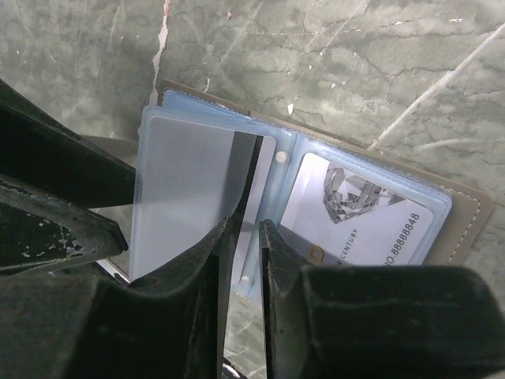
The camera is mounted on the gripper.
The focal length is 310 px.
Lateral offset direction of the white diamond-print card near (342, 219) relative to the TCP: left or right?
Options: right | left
right
